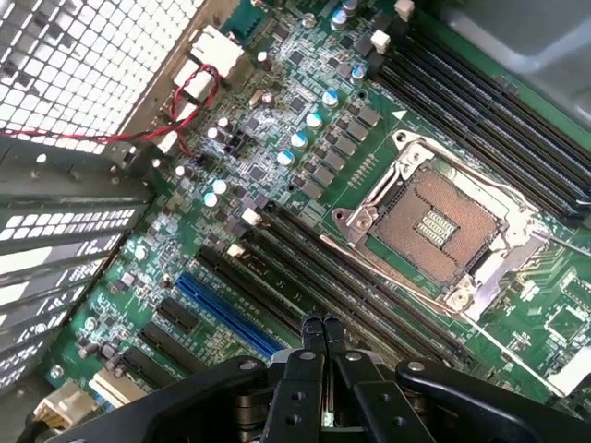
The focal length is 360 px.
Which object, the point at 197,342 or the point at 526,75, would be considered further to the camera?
the point at 197,342

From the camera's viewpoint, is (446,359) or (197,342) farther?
(197,342)

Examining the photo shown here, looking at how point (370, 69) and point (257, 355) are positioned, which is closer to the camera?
point (370, 69)

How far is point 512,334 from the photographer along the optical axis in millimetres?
207

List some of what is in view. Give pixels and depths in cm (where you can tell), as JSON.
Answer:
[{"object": "red wire", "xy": [214, 90]}, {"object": "open processor socket", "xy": [443, 225], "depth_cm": 20.6}]

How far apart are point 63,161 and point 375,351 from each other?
18.7 cm

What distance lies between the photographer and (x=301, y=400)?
0.274 feet

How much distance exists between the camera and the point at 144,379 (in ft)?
0.728

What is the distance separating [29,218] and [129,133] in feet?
0.239

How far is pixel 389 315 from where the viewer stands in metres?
0.209

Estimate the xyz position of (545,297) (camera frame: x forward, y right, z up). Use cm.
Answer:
(20.4, 14.2, -4.1)

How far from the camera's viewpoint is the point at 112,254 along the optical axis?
228mm

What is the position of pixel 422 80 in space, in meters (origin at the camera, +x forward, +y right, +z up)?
(0.199, 0.070, 0.080)

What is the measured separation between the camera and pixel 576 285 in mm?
202

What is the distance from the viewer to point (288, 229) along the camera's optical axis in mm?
215

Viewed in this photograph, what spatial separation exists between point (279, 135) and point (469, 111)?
107 millimetres

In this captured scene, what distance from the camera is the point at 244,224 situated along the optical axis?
20.5 centimetres
